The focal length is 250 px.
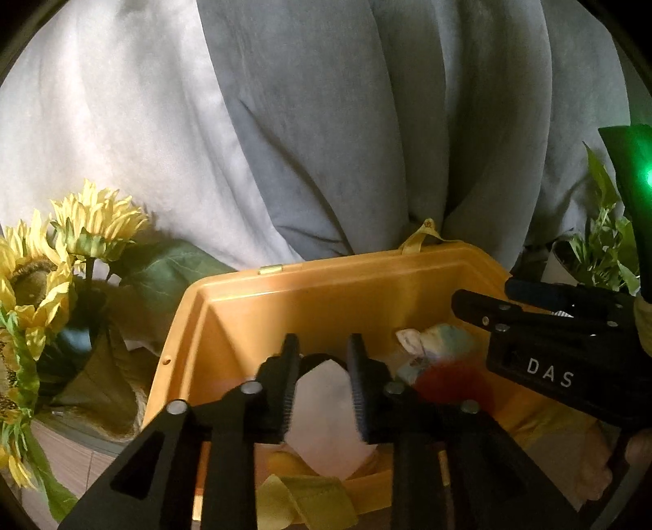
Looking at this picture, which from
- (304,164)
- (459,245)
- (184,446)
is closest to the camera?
(184,446)

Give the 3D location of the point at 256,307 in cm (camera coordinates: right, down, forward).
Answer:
(-6.0, 2.8, 22.0)

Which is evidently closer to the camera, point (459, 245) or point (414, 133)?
point (414, 133)

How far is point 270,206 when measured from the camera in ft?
0.912

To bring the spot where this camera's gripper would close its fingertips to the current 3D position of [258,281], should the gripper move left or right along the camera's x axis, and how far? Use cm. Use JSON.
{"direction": "left", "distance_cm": 5.6}

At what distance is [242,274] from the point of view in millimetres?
216

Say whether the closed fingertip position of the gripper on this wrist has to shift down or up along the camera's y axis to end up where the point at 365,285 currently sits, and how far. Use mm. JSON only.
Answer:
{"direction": "up", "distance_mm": 26}

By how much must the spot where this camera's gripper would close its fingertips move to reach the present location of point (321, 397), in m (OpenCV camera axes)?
(-0.001, 0.056, 0.042)

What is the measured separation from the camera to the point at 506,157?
0.531ft

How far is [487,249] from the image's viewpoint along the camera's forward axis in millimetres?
238

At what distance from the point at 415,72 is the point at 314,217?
186 mm

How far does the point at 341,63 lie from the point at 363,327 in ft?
0.789

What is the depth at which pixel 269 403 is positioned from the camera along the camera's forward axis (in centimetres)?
7.7

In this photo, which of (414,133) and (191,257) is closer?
(414,133)

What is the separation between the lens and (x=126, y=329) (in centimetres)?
15.6

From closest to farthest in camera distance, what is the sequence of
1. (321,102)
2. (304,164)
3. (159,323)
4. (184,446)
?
(184,446), (321,102), (159,323), (304,164)

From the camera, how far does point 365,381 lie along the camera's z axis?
0.289ft

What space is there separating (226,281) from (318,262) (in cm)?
8.5

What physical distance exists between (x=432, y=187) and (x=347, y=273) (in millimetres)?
124

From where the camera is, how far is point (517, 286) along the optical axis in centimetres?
14.7

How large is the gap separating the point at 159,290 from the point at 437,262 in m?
0.257

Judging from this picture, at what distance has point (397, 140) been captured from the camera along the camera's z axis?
0.579 feet

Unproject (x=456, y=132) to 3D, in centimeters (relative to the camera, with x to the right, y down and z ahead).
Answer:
(15.3, -16.6, 22.3)

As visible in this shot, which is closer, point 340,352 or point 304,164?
point 304,164

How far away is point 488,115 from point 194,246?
12.40 inches

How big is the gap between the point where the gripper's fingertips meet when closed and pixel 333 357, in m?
0.098

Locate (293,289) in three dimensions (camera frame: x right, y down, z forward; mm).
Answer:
(-26, 11, 218)
